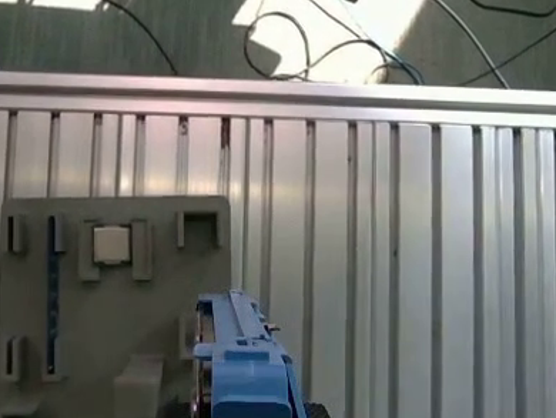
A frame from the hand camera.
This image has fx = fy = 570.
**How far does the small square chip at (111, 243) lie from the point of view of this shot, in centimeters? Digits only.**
48.8

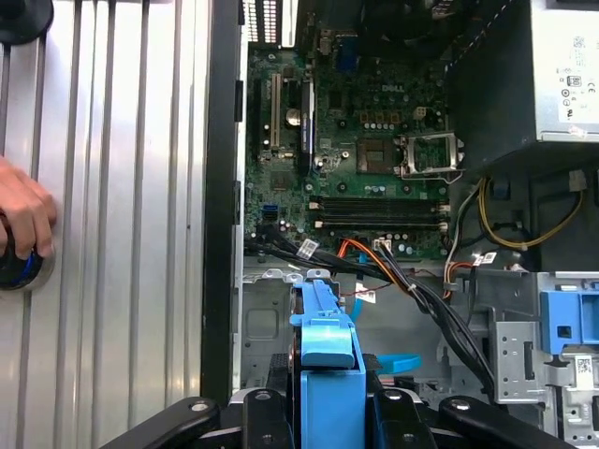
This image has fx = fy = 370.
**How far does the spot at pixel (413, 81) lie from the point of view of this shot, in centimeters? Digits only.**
44.0

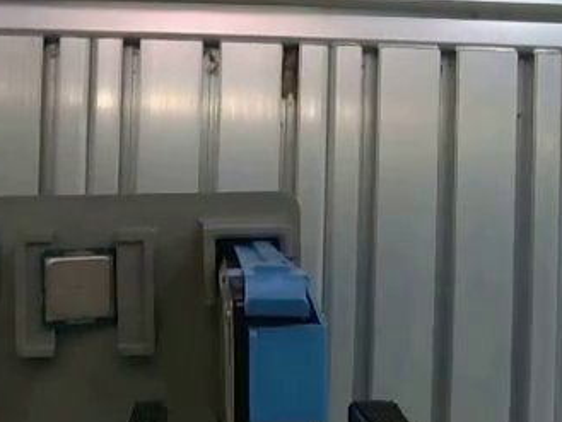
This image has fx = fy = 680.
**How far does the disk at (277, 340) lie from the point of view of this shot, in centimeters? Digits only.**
18.1

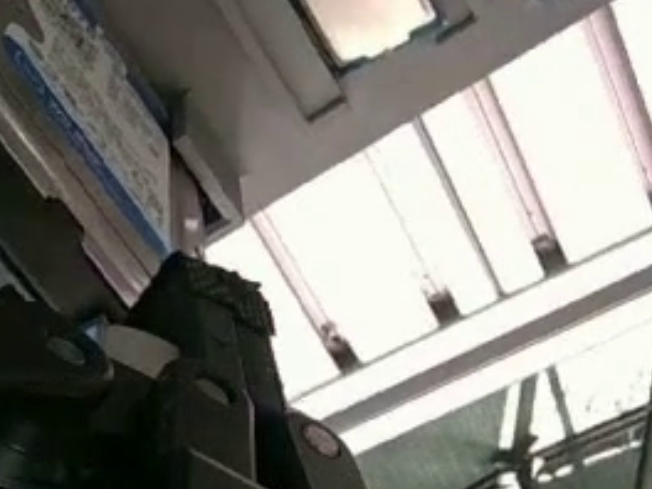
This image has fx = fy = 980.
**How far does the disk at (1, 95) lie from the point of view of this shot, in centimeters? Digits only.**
16.8

